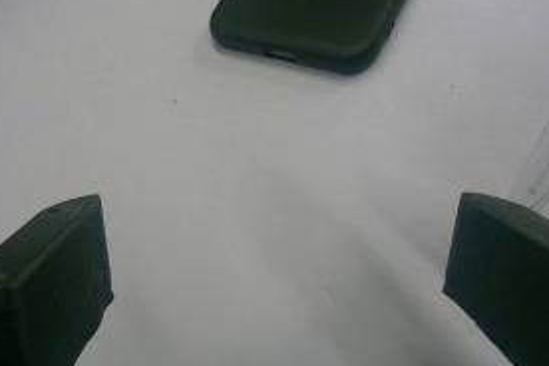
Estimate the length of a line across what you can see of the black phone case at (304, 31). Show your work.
True size ≈ 7.5 cm
Opposite edges: (211, 31), (388, 31)
Apparent size = 388 − 211 = 177 px
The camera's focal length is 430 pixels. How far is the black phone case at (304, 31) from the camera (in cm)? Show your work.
Depth = focal length × true size / apparent size = 430 × 7.5 / 177 = 18.2 cm
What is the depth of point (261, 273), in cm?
15.0
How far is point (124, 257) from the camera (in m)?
0.169
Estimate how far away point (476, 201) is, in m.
0.088
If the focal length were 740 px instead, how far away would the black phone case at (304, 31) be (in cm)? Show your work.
Depth = focal length × true size / apparent size = 740 × 7.5 / 177 = 31.4 cm
